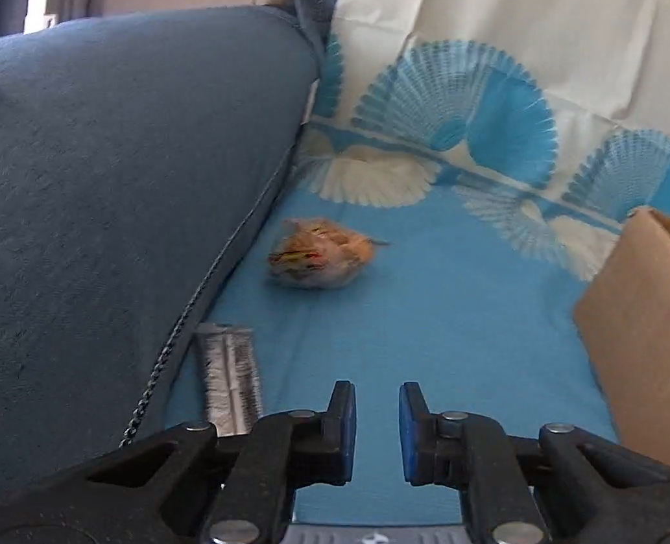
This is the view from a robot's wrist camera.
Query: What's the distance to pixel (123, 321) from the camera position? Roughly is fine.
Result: Somewhere near 7 in.
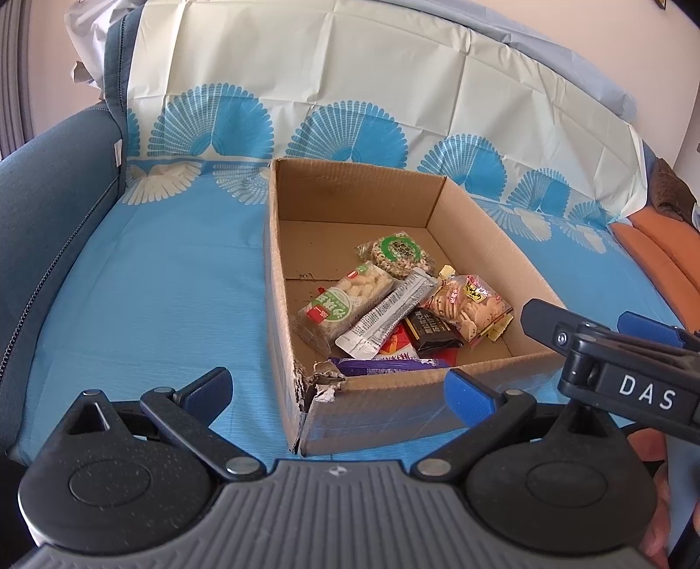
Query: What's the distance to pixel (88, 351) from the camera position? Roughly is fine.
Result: Somewhere near 11 in.
